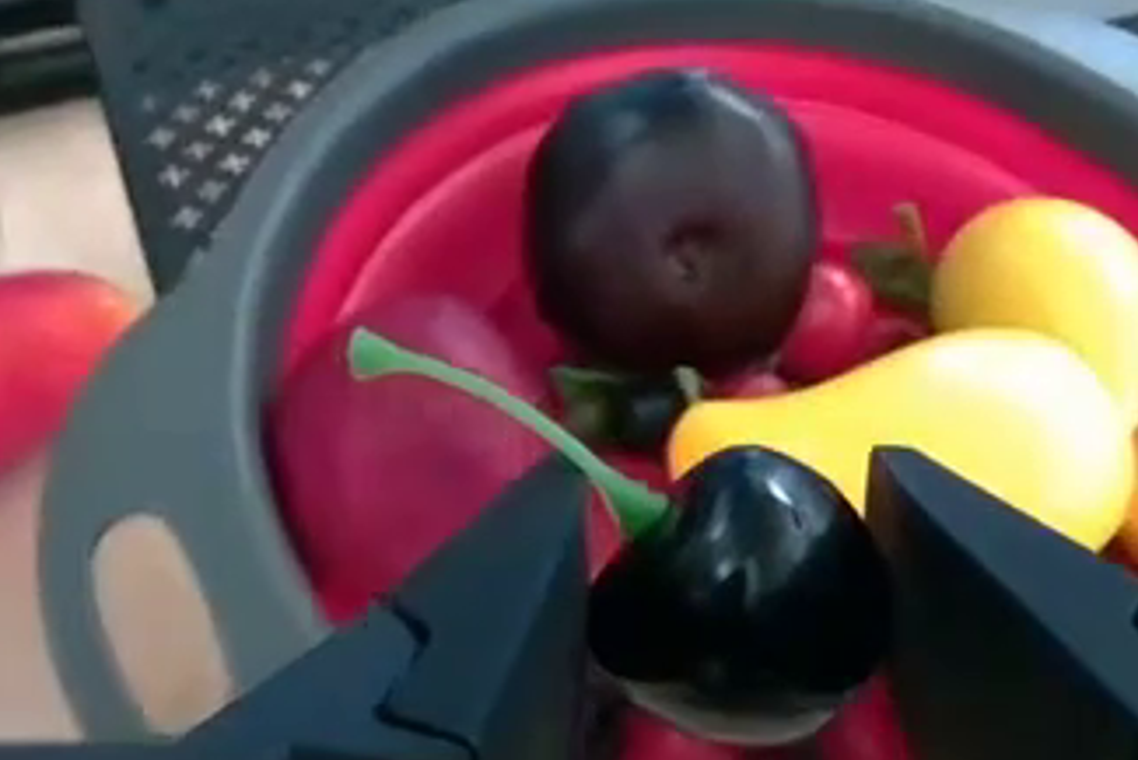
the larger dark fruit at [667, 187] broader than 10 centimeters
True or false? false
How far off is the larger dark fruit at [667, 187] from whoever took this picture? 19.3 centimeters
